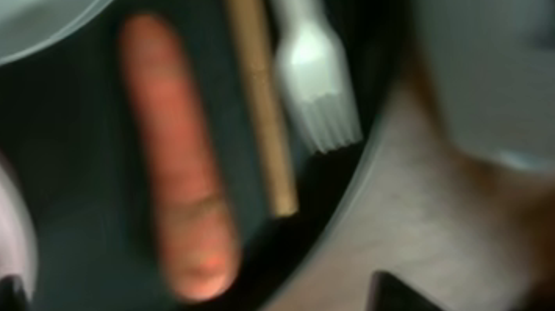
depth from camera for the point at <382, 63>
Approx. 238 millimetres
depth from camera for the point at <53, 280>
Approx. 233 millimetres
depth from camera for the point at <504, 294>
Approx. 319 millimetres
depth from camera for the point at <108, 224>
Approx. 232 millimetres
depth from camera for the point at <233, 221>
Approx. 250 millimetres
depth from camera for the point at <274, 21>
Approx. 225 millimetres
